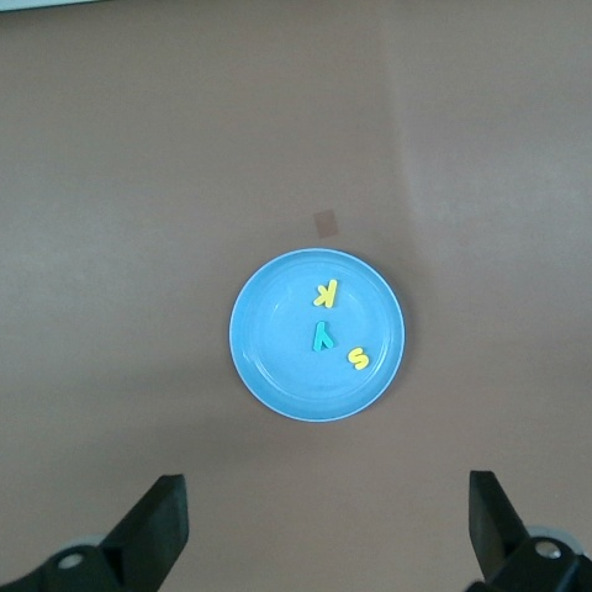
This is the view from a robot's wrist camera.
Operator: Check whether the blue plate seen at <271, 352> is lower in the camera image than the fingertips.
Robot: No.
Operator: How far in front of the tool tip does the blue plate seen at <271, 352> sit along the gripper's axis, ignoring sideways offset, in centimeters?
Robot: 39.5 centimeters or so.
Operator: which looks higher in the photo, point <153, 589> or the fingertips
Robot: In the photo, the fingertips appear higher than point <153, 589>.
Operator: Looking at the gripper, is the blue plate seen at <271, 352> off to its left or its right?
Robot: The answer is left.
